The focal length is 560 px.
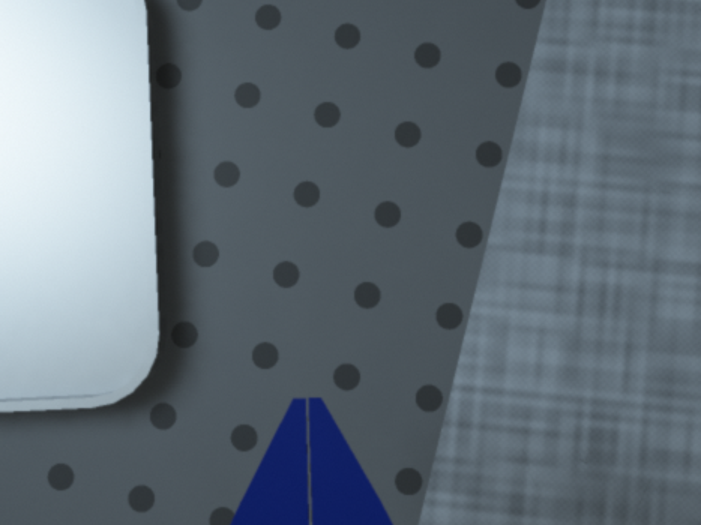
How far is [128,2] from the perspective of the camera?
231 millimetres

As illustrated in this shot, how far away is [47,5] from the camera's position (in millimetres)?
228

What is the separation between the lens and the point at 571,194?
0.790 ft

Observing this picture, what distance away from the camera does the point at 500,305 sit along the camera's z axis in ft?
0.775

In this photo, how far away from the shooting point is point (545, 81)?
24.3 centimetres

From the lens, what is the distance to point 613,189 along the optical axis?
24.2 centimetres

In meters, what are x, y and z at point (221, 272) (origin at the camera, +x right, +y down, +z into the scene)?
(-0.054, 0.004, 0.229)

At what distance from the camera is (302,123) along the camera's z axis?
0.235 metres

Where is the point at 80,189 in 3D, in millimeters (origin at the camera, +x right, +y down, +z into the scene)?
(-112, -30, 224)

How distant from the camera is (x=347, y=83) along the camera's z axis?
23.7 cm

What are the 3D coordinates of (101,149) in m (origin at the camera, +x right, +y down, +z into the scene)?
(-0.104, -0.047, 0.226)

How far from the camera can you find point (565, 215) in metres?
0.240

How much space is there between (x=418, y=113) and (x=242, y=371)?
0.130 metres
